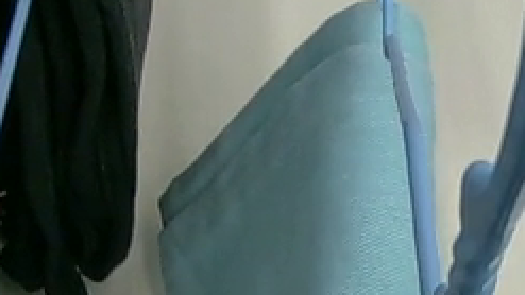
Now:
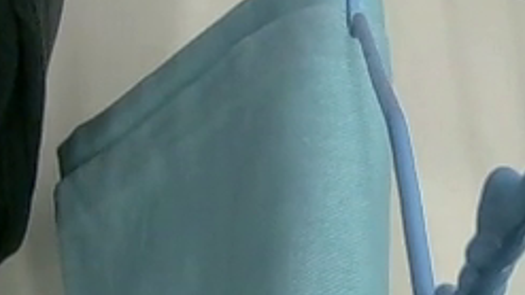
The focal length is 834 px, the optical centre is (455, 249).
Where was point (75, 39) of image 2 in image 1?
[168, 43]
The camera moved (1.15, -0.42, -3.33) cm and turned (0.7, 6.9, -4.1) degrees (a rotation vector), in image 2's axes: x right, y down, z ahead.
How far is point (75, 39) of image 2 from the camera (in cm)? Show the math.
Match in image 1: (168, 43)
Lens distortion: small
With the camera's turn undone = (168, 43) rotated by (-0.7, -6.9, 4.1) degrees = (68, 19)
Parallax in y = 19 - 39 = -20 px
Pixels from centre = 19 - 249 = -230 px
Depth = (focal length * move down - pixels from centre * move ahead) / parallax = (834 * (-0.42) - (-230) * (-3.33)) / (-20) = (-350.28 - 765.9) / (-20) = -1116.18 / (-20) = 55.8 cm
